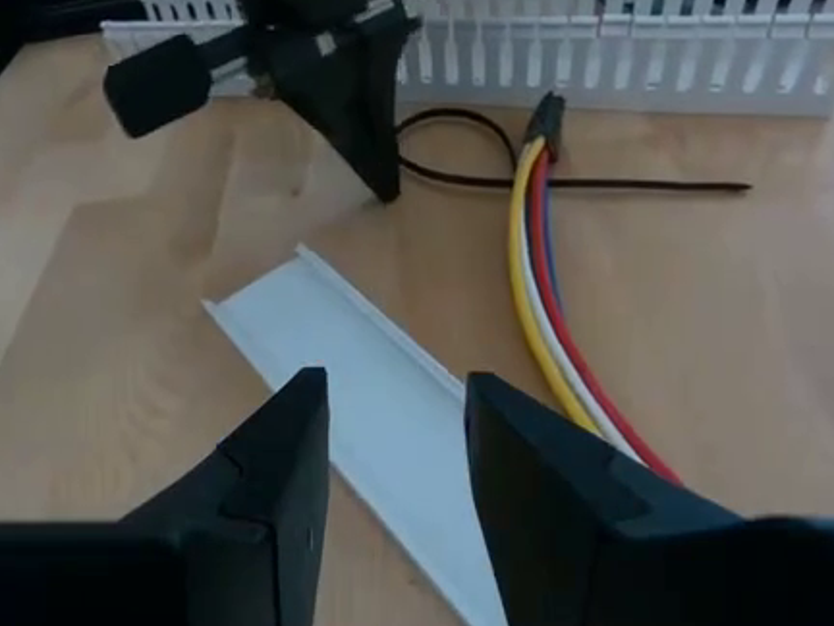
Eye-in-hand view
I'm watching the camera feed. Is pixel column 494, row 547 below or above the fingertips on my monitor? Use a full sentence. Pixel column 494, row 547 appears below the fingertips in the picture.
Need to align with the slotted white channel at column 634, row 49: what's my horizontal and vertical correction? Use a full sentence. The in-plane displacement between the gripper axis and the slotted white channel at column 634, row 49 amounts to 140 mm to the right and 59 mm up.
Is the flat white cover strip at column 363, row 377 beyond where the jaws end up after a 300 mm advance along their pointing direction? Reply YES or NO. NO
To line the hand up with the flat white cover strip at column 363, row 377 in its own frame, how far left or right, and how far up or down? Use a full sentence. The gripper should go 2 mm to the right and 58 mm down.
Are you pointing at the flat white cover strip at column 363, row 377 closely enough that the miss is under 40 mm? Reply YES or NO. NO
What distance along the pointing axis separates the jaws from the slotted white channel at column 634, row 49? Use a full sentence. The along-axis distance from the fingertips to the slotted white channel at column 634, row 49 works out to 235 mm.
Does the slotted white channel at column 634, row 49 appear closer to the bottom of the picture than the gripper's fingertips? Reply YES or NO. NO.
